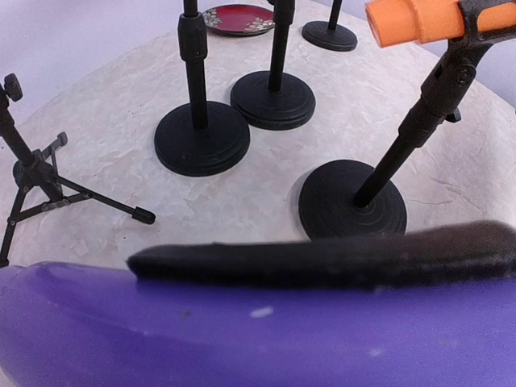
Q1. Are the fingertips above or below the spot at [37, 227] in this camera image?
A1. below

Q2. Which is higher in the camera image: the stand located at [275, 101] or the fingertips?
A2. the stand located at [275, 101]

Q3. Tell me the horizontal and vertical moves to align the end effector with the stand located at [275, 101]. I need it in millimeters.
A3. 21 mm right, then 41 mm up

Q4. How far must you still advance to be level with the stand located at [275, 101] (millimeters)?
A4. 294 mm

